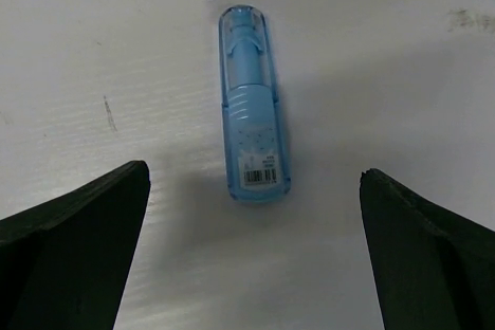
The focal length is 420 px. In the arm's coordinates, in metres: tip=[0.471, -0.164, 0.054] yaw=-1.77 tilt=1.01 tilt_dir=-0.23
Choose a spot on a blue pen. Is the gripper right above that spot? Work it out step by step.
Blue pen: pixel (258, 162)
Going straight down, the gripper lands at: (250, 177)
Error right in the picture ~ 0.003 m
Error up in the picture ~ 0.006 m
Picture right, in the arm's axes = (cos(yaw), sin(yaw)) = (cos(-1.77), sin(-1.77)) = (-0.198, -0.980)
Picture up, in the arm's axes = (-sin(yaw), cos(yaw)) = (0.980, -0.198)
Move = error right * picture right + error up * picture up = 0.003 * (-0.198, -0.980) + 0.006 * (0.980, -0.198) = (0.005, -0.004) m
Goal = tip + move = (0.471, -0.164) + (0.005, -0.004) = (0.476, -0.168) m
Length of the move = sqrt(0.005**2 + (-0.004)**2) = 0.006 m
Lined up (within 0.02 m)? 0.006 < 0.02, so yes
